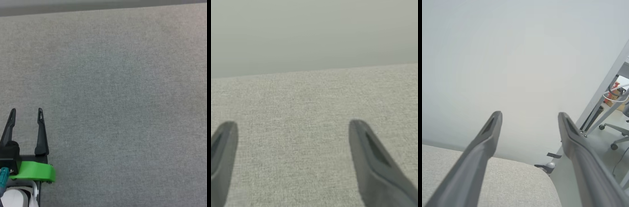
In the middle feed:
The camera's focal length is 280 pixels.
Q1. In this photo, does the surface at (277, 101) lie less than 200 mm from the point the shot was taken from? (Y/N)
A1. N

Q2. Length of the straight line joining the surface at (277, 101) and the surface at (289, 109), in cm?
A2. 2.1

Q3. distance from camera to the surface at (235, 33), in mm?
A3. 496

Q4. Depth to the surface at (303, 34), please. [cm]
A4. 50.9

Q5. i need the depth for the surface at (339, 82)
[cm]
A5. 32.8

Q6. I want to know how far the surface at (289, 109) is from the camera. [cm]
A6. 28.3

